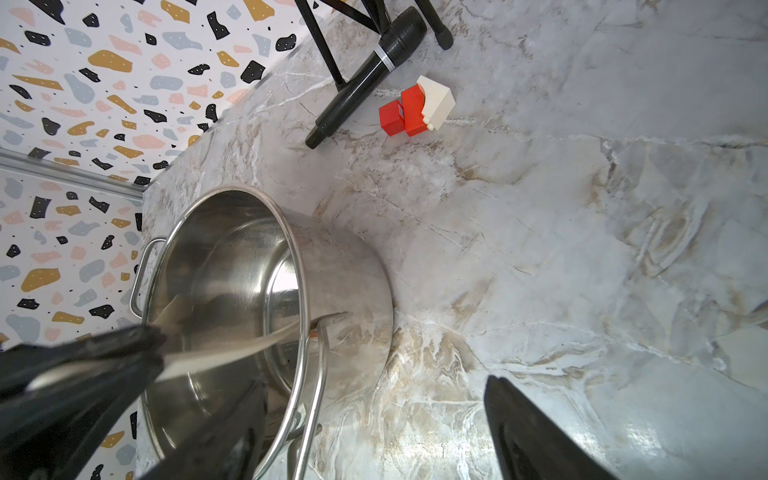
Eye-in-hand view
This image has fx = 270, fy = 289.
Quick one: lateral offset from the jaws to the microphone?
right 0.027 meters
In the gripper frame, how far must I translate up or down so I'm aligned with the microphone?
up 0.150 meters
what's the forward distance to the microphone from the fingertips along the gripper's pointing direction
about 0.370 meters
